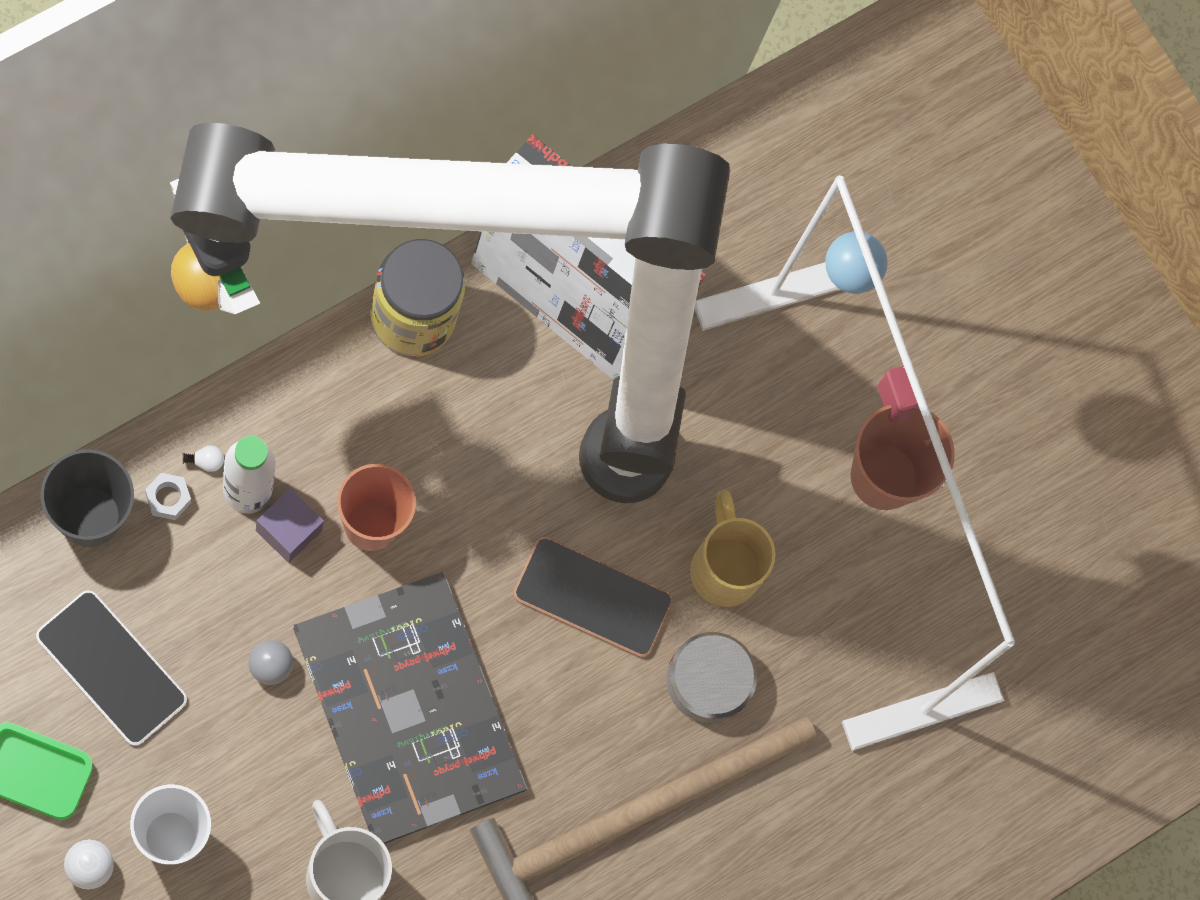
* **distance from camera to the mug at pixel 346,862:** 10.4 ft.
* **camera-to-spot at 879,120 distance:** 11.3 ft.
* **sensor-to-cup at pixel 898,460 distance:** 10.2 ft.
